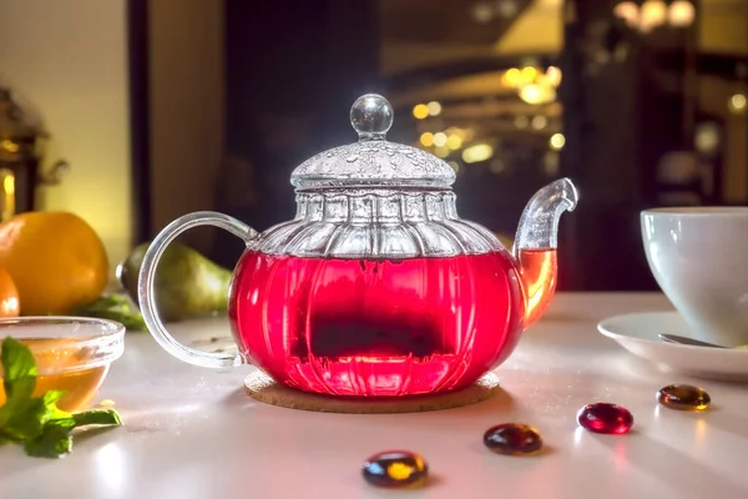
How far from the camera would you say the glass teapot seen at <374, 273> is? 66.3 cm from the camera.
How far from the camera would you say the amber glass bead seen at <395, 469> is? 55.1 cm from the camera.
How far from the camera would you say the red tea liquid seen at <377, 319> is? 65.6 cm from the camera.
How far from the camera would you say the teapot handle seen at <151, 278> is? 69.2 cm from the camera.
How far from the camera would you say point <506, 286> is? 68.7 cm from the camera.
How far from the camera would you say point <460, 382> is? 68.1 cm from the camera.
